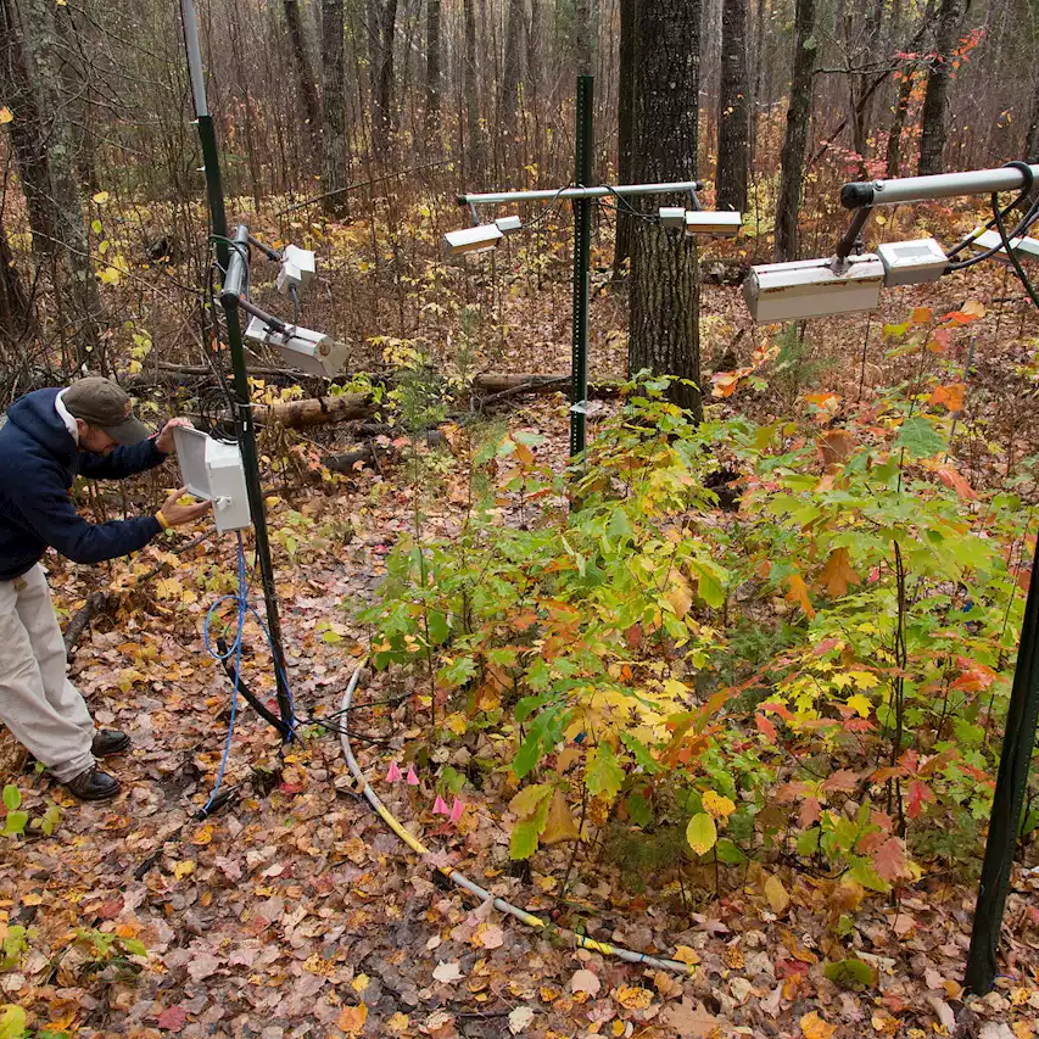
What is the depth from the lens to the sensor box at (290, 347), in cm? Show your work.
Opposite edges: (245, 332), (346, 364)
Real span across the line of sight ~ 37.0 cm
Span in the image = sqrt((346 - 245)**2 + (364 - 332)**2) = 106 px
Focal length ~ 850 px
Distance from the camera = focal length * real span / span in the image = 850 * 37.0 / 106 = 296.7 cm
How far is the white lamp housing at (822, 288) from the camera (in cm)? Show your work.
Opposite edges: (743, 296), (884, 279)
Real span across the line of sight ~ 36.3 cm
Span in the image = sqrt((884 - 743)**2 + (296 - 279)**2) = 142 px
Distance from the camera = focal length * real span / span in the image = 850 * 36.3 / 142 = 217.3 cm
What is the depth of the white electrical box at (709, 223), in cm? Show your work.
Opposite edges: (684, 223), (742, 223)
Real span across the line of sight ~ 26.6 cm
Span in the image = 742 - 684 = 58 px
Distance from the camera = focal length * real span / span in the image = 850 * 26.6 / 58 = 389.8 cm
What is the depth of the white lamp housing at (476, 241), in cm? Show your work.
Opposite edges: (442, 245), (502, 233)
Real span across the line of sight ~ 27.1 cm
Span in the image = sqrt((502 - 442)**2 + (245 - 233)**2) = 61 px
Distance from the camera = focal length * real span / span in the image = 850 * 27.1 / 61 = 377.6 cm
